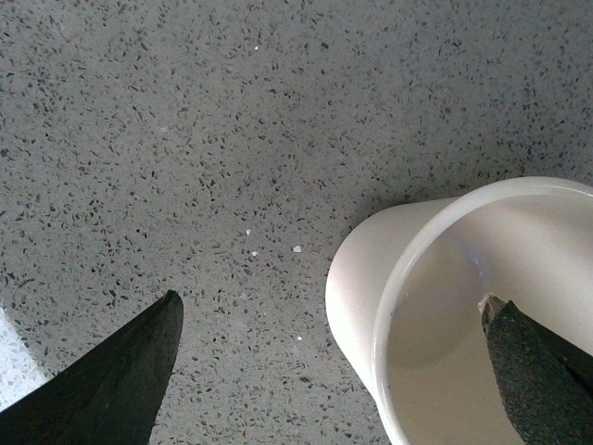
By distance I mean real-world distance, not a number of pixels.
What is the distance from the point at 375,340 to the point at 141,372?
55 mm

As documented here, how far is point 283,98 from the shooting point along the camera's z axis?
0.18 m

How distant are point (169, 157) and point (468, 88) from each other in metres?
0.15

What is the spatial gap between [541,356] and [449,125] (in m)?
0.14

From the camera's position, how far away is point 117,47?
167 millimetres

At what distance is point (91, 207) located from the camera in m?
0.16

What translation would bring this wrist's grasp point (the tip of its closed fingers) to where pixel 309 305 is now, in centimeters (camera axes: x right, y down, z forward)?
(-0.2, 1.6, 7.7)

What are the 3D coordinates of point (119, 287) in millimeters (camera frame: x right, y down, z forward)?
(-80, 27, 166)

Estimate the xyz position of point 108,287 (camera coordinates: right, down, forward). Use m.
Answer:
(-0.084, 0.027, 0.166)

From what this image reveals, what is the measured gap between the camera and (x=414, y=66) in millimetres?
186

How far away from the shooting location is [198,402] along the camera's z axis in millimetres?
171

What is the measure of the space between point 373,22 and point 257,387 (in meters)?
0.19

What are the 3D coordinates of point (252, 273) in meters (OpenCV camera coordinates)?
(-0.020, 0.022, 0.175)

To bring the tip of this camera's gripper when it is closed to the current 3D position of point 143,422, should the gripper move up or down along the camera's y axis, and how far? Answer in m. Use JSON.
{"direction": "down", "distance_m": 0.022}

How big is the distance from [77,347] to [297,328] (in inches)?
3.92

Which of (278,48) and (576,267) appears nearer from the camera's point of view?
(576,267)

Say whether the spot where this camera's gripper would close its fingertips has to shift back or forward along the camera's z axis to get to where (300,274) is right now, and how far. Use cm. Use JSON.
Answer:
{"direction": "forward", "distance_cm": 7.6}

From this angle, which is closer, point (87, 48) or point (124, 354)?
point (124, 354)

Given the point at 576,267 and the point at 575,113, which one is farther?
the point at 575,113

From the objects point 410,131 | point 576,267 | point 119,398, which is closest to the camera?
point 119,398

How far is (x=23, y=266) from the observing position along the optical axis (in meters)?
0.16

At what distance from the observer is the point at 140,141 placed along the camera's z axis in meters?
0.17

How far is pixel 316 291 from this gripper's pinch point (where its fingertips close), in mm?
78

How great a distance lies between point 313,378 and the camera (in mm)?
178

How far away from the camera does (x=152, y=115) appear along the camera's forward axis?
0.17m

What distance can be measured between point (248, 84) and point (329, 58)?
0.04 metres

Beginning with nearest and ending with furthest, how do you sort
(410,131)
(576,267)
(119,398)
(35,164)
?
(119,398)
(576,267)
(35,164)
(410,131)
